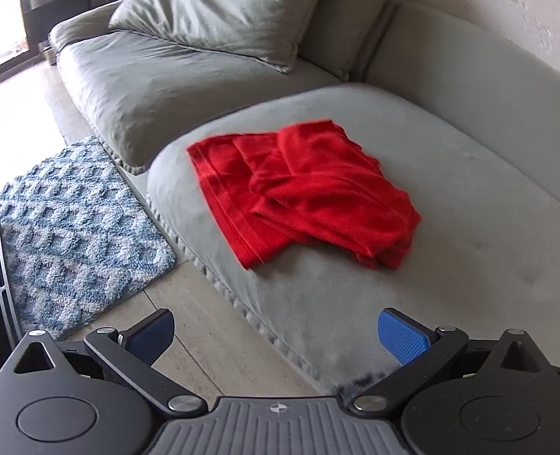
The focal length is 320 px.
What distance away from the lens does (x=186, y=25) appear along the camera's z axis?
2.533ft

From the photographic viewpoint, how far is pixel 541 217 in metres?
0.441

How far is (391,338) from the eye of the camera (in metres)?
0.120

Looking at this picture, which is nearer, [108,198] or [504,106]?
[504,106]

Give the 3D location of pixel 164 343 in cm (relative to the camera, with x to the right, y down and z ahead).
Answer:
(-4.7, 4.7, 11.7)

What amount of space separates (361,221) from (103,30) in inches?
49.60

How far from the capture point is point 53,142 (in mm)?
1067

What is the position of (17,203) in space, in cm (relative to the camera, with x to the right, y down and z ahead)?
(-90.8, -8.9, 81.6)

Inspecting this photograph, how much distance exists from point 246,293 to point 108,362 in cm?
27.5

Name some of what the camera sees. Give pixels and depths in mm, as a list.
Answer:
- large grey pillow (229, 0): 684 mm
- rounded grey-green velvet sofa seat (468, 277): 330 mm
- blue-and-white woven rug (76, 234): 765 mm
- pale tiled floor (199, 345): 619 mm
- crumpled garment (301, 191): 309 mm

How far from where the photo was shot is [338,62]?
2.449 ft

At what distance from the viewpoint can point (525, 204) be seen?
0.459 m

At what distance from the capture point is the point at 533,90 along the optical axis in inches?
19.69

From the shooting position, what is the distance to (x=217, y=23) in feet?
2.328

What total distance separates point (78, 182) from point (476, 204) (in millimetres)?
1095

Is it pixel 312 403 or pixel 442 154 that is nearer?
pixel 312 403

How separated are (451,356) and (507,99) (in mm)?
752

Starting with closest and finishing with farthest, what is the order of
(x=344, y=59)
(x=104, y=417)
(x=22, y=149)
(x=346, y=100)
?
1. (x=104, y=417)
2. (x=346, y=100)
3. (x=344, y=59)
4. (x=22, y=149)
